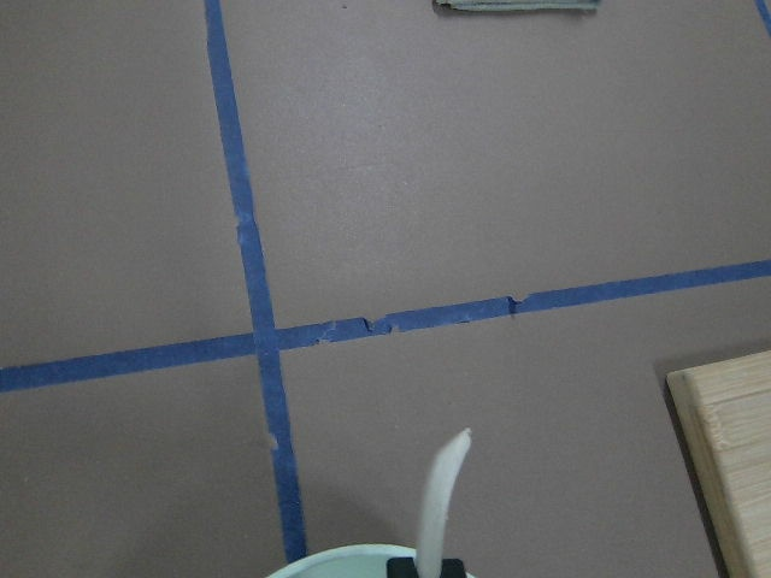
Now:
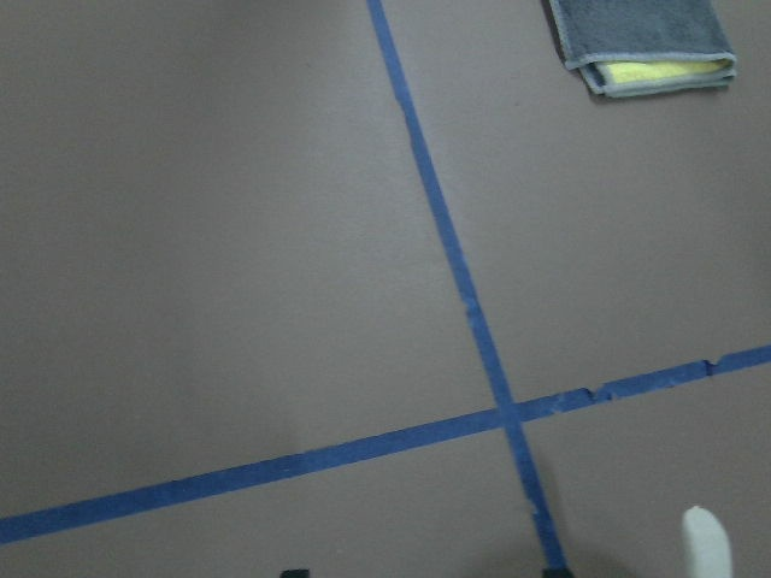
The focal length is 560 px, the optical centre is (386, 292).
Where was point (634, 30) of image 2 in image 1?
out of view
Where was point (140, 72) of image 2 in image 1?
out of view
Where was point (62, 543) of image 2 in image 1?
out of view
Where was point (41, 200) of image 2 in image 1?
out of view
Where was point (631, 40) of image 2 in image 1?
out of view
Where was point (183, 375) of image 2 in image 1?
out of view
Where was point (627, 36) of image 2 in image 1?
out of view
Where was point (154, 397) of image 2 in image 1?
out of view
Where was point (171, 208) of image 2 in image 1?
out of view
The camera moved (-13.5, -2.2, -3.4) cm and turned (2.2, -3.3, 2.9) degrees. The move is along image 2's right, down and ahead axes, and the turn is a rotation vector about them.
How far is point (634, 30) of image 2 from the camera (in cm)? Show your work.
Same point in image 1: out of view, so can't triangulate
Depth ≈ 36.9 cm
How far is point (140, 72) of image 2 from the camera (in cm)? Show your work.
Same point in image 1: out of view, so can't triangulate
Depth ≈ 30.8 cm
